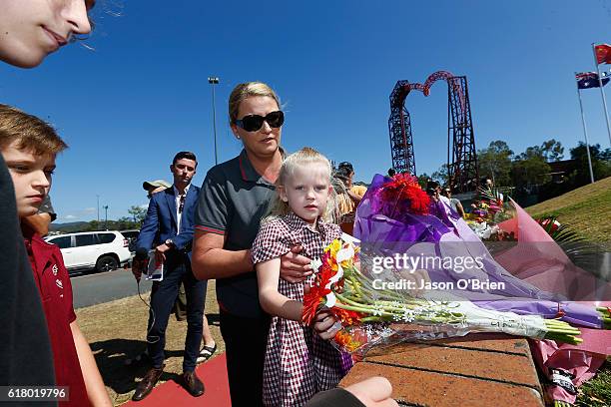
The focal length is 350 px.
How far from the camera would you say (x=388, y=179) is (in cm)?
188

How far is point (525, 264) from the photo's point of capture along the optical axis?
152cm

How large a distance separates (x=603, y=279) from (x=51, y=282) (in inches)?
81.7

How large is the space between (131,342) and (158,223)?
178cm

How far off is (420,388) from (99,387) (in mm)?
1062

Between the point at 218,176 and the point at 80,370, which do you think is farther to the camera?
the point at 218,176

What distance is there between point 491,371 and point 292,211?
952 millimetres

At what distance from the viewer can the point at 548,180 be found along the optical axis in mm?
46188

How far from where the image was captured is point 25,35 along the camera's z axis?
0.47 metres

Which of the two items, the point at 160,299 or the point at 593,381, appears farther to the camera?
the point at 160,299

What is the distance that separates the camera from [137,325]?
16.9 ft

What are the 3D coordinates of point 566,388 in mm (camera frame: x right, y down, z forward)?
(1163, 825, 1550)

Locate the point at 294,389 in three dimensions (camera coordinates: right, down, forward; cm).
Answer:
(-4, 70, 130)

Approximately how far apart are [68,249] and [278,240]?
16379mm

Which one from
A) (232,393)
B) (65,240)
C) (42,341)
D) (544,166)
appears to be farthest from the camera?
(544,166)

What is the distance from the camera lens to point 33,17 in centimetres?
47

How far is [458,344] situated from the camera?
1123 millimetres

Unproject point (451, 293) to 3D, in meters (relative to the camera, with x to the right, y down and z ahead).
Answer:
(0.51, 0.31, 1.21)

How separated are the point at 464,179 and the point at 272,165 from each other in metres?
29.1

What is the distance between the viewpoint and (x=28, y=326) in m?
0.35

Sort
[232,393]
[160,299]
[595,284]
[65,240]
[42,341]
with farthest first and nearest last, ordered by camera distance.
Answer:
[65,240] > [160,299] > [232,393] > [595,284] > [42,341]

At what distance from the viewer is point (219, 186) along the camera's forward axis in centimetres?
164

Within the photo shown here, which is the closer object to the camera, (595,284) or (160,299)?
(595,284)
